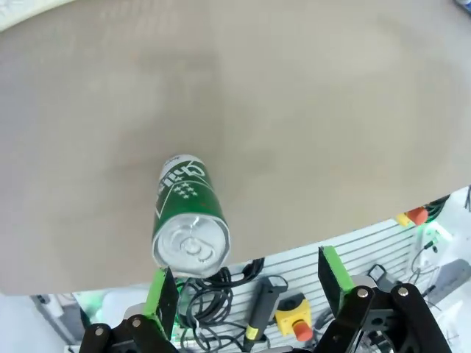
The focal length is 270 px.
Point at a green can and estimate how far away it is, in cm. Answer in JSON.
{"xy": [190, 238], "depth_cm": 16.1}
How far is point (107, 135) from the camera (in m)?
0.24
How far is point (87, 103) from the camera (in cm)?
22.0
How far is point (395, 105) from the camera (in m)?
0.32
